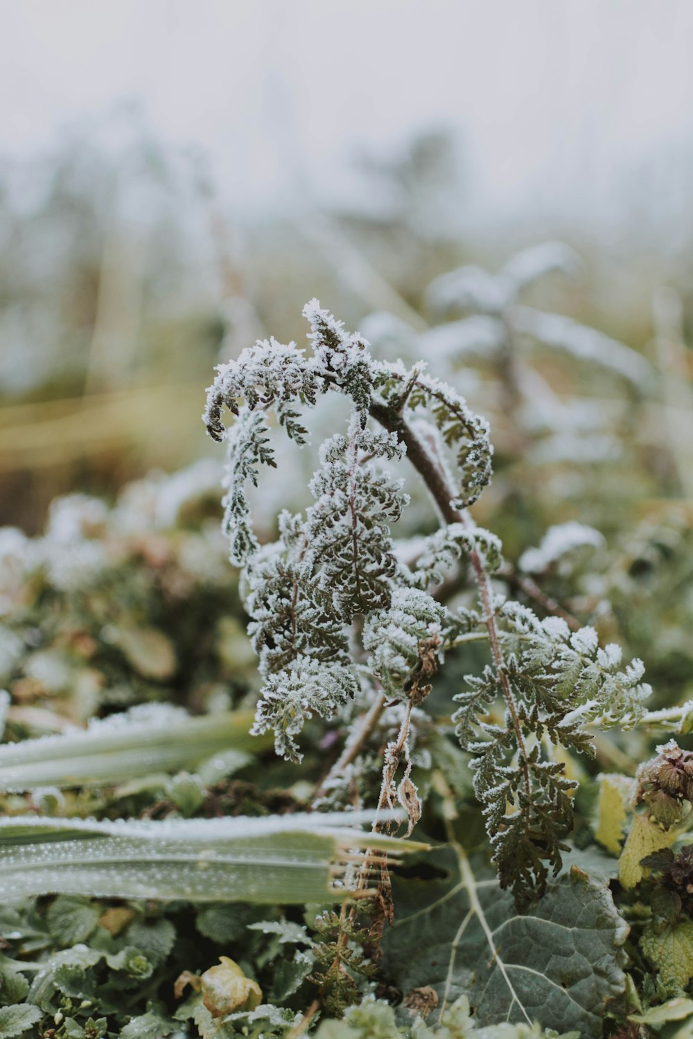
Given 20 centimeters, is the frosted fern frond at (532,731) nearer the camera than that?
No.
Quick one: depth of the brown stem at (479,571), in cm?
Approx. 31.6 centimeters.
Let me know the depth of the spot at (91,849). In cm, please.
Approx. 29.3 centimeters.
Tell me how far into the scene the spot at (596,889) sits, measured from the camera. In cm, please.
Approx. 28.8 centimeters.
I need the actual distance from the frosted fern frond at (532,731) to the brown stem at (479,571), not the on-screen one. In cm, please.
Approx. 5.9 centimeters.
What depth does the camera see the spot at (62,857) at, in cm?
Approx. 29.4 centimeters.
